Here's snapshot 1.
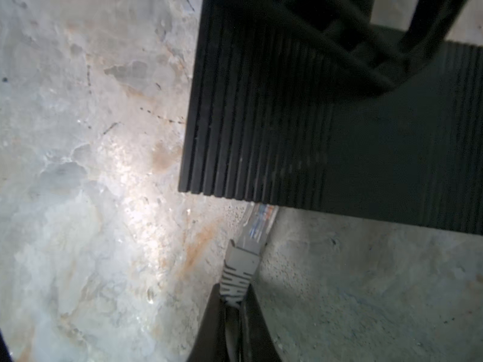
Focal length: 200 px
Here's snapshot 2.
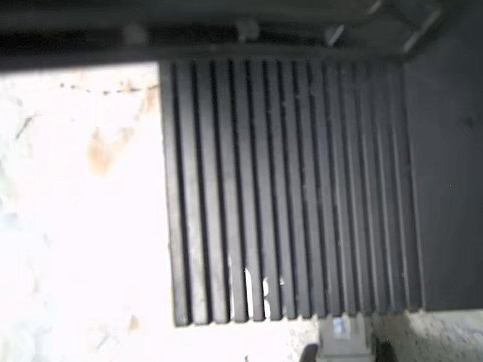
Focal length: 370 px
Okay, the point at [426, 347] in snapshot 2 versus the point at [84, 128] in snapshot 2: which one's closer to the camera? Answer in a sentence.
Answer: Comparing the point at [426, 347] in snapshot 2 with the point at [84, 128] in snapshot 2, the nearer to the camera is the point at [426, 347] in snapshot 2.
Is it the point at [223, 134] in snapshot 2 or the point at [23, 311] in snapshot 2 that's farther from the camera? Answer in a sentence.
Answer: When the point at [223, 134] in snapshot 2 and the point at [23, 311] in snapshot 2 are compared by camera distance, the farther is the point at [23, 311] in snapshot 2.
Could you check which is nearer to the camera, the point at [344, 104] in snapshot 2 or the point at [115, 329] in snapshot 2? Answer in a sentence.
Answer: In the depth comparison of the point at [344, 104] in snapshot 2 and the point at [115, 329] in snapshot 2, the closer one is the point at [344, 104] in snapshot 2.
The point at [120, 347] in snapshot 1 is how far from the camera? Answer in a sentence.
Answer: The distance from the camera to the point at [120, 347] in snapshot 1 is 95 millimeters.
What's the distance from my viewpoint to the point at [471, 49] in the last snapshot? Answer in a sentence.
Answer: The depth of the point at [471, 49] in the last snapshot is 67 millimeters.
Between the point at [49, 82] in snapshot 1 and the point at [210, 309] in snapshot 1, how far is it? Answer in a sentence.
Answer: The distance separating the point at [210, 309] in snapshot 1 and the point at [49, 82] in snapshot 1 is roughly 115 millimeters.
